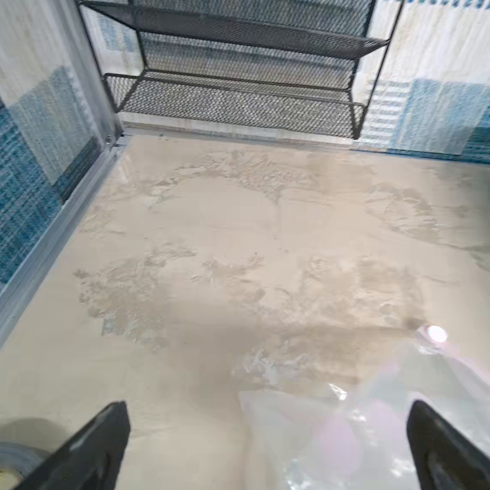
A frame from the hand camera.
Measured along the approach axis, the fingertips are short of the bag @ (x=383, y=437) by 0.087 metres.
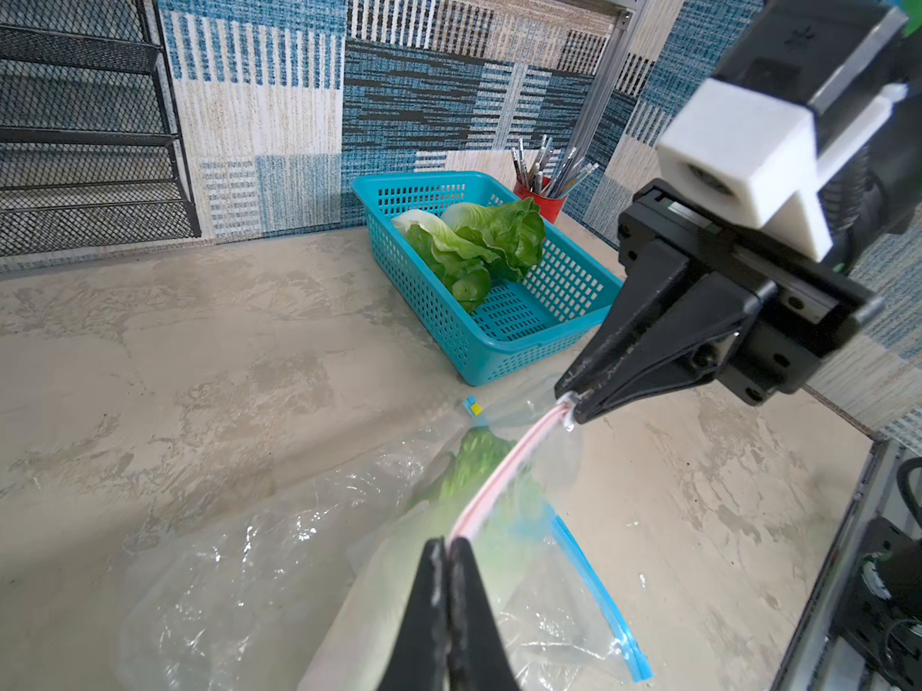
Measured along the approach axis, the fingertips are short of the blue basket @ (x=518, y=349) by 0.269 metres.
